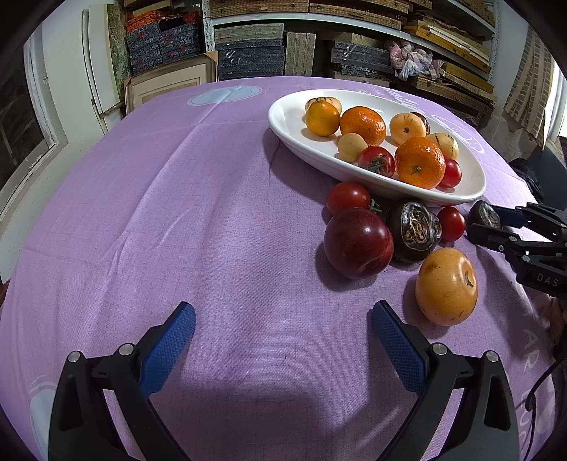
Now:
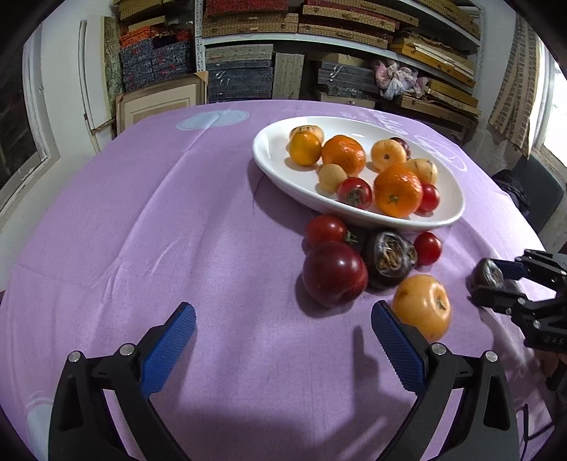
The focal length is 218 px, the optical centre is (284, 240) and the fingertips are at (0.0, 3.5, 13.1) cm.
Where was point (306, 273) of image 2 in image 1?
[327, 242]
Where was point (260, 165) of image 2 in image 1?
[277, 132]
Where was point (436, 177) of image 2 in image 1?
[457, 153]
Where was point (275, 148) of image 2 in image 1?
[291, 119]
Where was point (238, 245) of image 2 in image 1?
[253, 214]
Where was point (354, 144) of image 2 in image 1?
[374, 114]
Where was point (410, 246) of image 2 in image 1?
[435, 219]
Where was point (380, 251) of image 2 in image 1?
[406, 222]
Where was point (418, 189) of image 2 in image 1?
[442, 162]
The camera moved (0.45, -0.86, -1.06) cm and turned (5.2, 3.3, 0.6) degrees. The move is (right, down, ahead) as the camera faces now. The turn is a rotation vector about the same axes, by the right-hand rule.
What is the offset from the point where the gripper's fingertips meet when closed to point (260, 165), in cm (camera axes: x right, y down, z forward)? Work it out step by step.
In image 1: (277, 132)
Lens distortion: too large to triangulate
Depth ≈ 18.6 cm
Right of the camera ≈ -2.2 cm
Down from the camera ≈ -6.8 cm
From the fingertips = (right, down, depth) − fingertips = (-2.2, -6.8, 18.6) − (0.0, 3.5, 13.1) = (-2.2, -10.3, 5.5) cm
Is that point where the fingertips would close? no
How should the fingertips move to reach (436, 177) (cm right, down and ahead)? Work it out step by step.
In image 1: (457, 153)
Lens distortion: too large to triangulate
Depth ≈ 19.0 cm
Right of the camera ≈ 16.7 cm
Down from the camera ≈ -7.0 cm
From the fingertips = (right, down, depth) − fingertips = (16.7, -7.0, 19.0) − (0.0, 3.5, 13.1) = (16.7, -10.5, 5.9) cm
Is that point where the fingertips would close? no
